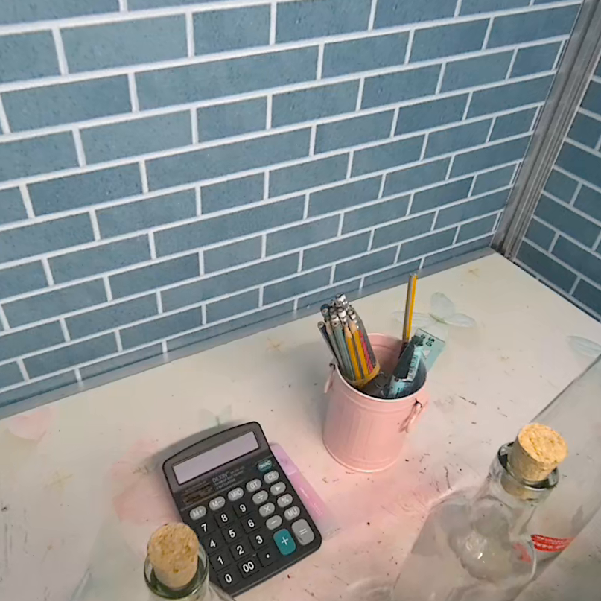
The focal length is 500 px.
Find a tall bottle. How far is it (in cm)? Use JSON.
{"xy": [596, 412], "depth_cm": 34.3}
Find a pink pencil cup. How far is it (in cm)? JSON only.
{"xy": [367, 424], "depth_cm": 51.8}
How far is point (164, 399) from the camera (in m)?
0.63
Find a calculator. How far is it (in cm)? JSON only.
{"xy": [233, 493], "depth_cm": 51.6}
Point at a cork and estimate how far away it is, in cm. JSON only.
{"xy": [173, 546], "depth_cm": 22.6}
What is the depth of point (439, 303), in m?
0.77
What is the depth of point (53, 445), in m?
0.58
